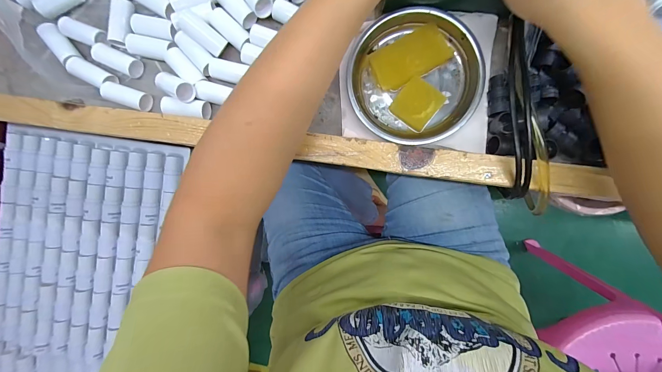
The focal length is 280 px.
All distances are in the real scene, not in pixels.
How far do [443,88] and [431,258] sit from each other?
203 millimetres

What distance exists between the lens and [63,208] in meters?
0.443

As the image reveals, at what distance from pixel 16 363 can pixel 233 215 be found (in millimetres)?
583

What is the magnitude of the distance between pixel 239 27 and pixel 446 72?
223 millimetres

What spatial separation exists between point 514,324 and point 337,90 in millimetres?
315

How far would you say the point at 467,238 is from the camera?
0.386 metres

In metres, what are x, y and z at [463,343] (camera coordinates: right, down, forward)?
(0.102, 0.122, 0.216)

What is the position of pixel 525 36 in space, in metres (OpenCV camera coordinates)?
(0.180, -0.139, 0.260)

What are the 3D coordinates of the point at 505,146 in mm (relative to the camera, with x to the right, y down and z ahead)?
(170, -39, 273)

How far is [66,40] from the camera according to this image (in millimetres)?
309

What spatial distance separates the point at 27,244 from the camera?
1.493 ft

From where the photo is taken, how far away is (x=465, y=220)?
387 mm

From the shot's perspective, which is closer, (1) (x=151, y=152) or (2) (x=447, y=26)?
(2) (x=447, y=26)

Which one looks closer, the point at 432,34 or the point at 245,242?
the point at 245,242

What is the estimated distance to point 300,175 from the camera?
0.506 meters

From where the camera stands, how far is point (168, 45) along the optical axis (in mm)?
296

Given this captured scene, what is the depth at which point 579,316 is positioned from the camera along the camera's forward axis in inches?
22.18

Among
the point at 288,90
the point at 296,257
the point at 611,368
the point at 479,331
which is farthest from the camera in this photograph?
the point at 611,368

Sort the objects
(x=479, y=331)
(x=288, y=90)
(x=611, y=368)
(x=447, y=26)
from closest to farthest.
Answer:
(x=288, y=90), (x=479, y=331), (x=447, y=26), (x=611, y=368)

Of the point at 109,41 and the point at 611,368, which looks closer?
the point at 109,41

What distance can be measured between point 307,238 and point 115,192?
31.1 centimetres

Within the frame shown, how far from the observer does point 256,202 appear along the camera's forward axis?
225mm

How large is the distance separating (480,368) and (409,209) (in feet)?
0.800
